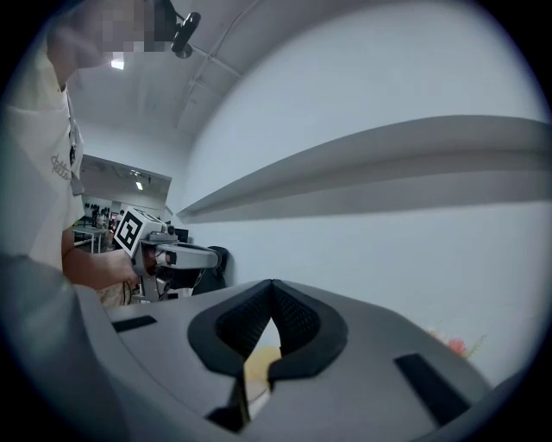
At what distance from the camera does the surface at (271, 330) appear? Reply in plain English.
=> The camera is 50 cm from the surface at (271, 330).
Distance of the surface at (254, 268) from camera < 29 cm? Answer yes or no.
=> No.
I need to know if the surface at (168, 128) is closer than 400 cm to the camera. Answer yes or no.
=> Yes.
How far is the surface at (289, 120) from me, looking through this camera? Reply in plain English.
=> The surface at (289, 120) sits about 39 cm away.
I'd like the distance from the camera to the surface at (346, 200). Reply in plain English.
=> Close to 40 cm.
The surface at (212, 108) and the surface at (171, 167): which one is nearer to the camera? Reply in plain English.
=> Looks like the surface at (212, 108).
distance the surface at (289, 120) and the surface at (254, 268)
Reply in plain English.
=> My estimate is 68 cm.
